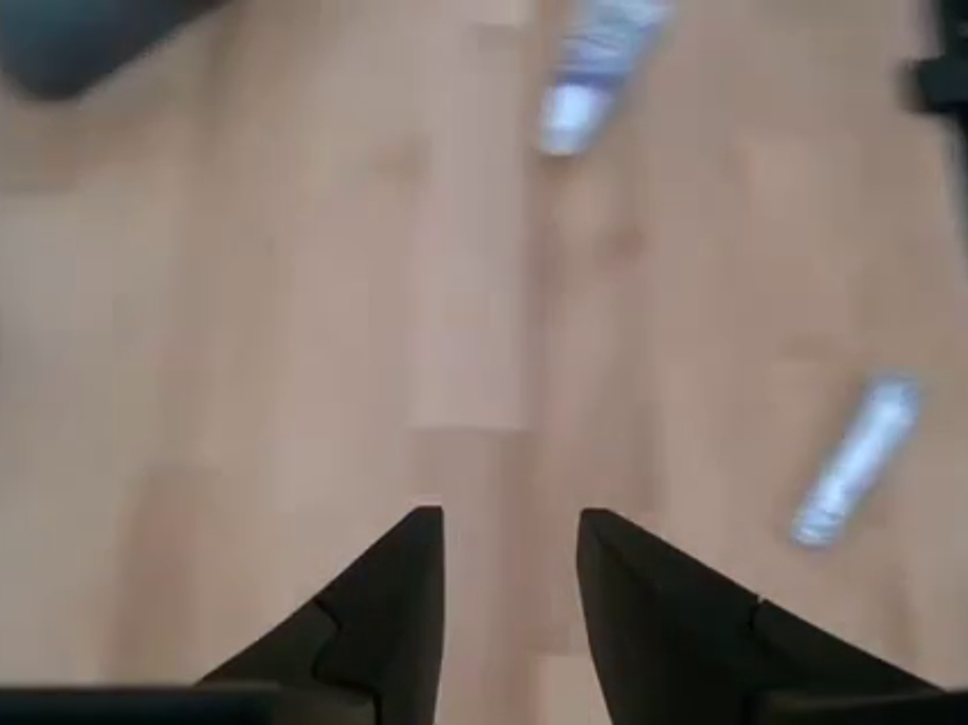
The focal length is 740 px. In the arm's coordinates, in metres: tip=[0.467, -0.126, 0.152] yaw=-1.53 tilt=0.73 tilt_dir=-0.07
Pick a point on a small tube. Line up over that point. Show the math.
Small tube: pixel (886, 419)
Where the gripper would land: (434, 640)
Gap right in the image: about 0.169 m
Gap up in the image: about 0.079 m
Image right, in the arm's axes = (cos(yaw), sin(yaw)) = (cos(-1.53), sin(-1.53)) = (0.041, -0.999)
Image up, in the arm's axes = (-sin(yaw), cos(yaw)) = (0.999, 0.041)
Move = gap right * image right + gap up * image up = 0.169 * (0.041, -0.999) + 0.079 * (0.999, 0.041) = (0.086, -0.166) m
Target = tip + move = (0.467, -0.126) + (0.086, -0.166) = (0.553, -0.292) m
Distance to move = sqrt(0.086^2 + (-0.166)^2) = 0.187 m
Lined up before the move (within 0.02 m)? 0.187 >= 0.02, so no
